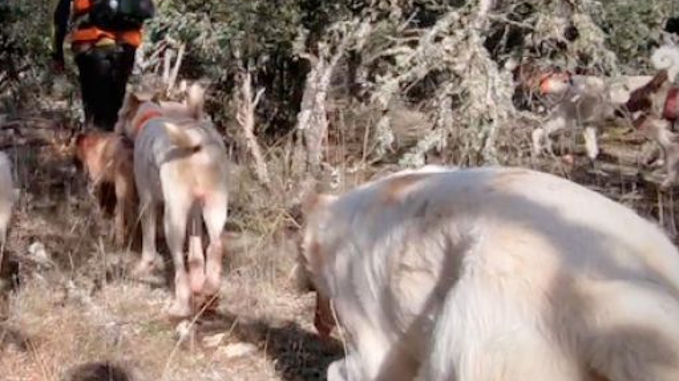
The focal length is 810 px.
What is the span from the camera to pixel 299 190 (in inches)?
233

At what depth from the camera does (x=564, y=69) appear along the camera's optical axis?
5820 mm

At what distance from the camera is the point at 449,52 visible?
16.1 feet

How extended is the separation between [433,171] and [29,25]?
724cm

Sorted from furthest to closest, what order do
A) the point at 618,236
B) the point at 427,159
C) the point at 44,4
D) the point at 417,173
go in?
1. the point at 44,4
2. the point at 427,159
3. the point at 417,173
4. the point at 618,236

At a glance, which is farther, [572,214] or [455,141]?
[455,141]

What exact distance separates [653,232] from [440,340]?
25.0 inches

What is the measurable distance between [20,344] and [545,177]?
9.48 feet

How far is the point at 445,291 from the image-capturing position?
2.43 meters

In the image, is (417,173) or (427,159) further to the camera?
(427,159)

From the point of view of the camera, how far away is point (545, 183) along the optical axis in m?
2.47

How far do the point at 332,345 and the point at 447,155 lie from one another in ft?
4.55

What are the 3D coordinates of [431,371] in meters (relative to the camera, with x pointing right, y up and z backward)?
(0.24, -0.48, -2.30)

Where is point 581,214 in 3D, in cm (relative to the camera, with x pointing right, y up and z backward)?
(63, -6, -227)

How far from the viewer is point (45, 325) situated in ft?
14.2

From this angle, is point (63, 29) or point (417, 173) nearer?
point (417, 173)

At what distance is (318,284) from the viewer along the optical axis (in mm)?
3385

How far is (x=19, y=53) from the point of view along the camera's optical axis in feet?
30.4

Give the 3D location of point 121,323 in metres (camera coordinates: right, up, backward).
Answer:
(-1.24, -0.75, -4.58)

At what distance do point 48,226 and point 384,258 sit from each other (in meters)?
4.07

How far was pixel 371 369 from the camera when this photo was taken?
2.87 meters

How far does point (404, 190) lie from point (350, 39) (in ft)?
10.6

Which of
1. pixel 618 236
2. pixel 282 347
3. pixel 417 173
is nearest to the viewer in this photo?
pixel 618 236
